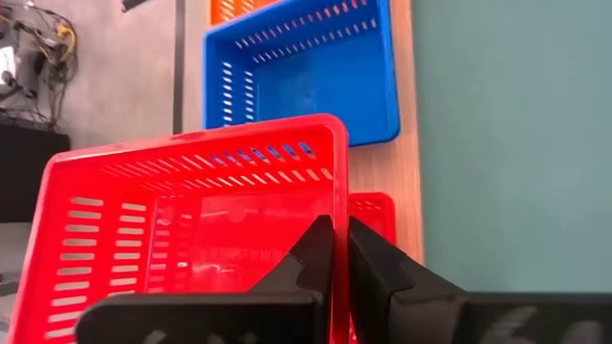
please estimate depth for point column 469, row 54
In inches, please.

10.5

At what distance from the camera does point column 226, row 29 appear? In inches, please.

10.5

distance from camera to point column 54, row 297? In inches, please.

5.8

